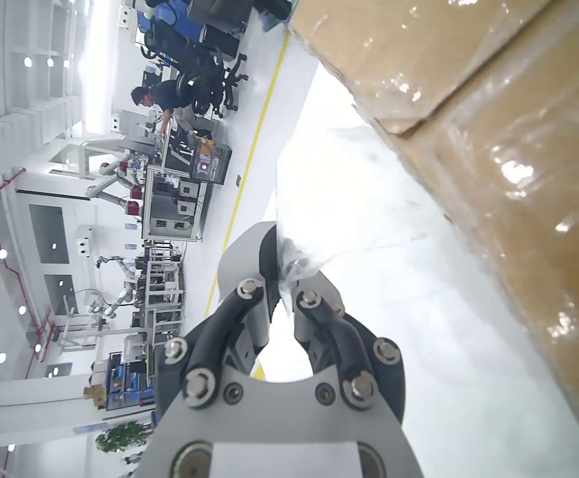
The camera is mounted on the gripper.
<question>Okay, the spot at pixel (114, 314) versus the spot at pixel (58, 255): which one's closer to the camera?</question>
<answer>spot at pixel (114, 314)</answer>
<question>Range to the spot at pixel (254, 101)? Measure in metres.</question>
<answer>2.21</answer>
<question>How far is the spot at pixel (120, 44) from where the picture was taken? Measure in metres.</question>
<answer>5.20</answer>
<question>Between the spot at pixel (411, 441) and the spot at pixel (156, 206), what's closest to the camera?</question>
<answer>spot at pixel (411, 441)</answer>
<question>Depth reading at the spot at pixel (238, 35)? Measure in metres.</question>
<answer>2.85</answer>
